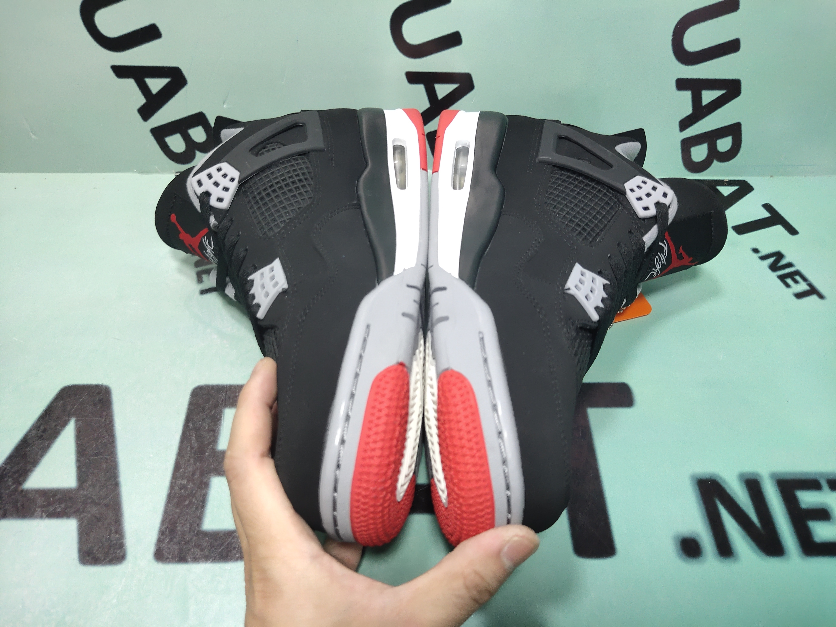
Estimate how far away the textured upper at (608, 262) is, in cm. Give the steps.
Edge pixels: (718, 198), (522, 523)
Real span ≈ 22.4 cm
Span in pixels = √((718 - 522)² + (523 - 198)²) = 380 px
Focal length ≈ 720 px
Distance from the camera = focal length · real span / span in pixels = 720 · 22.4 / 380 = 42.4 cm
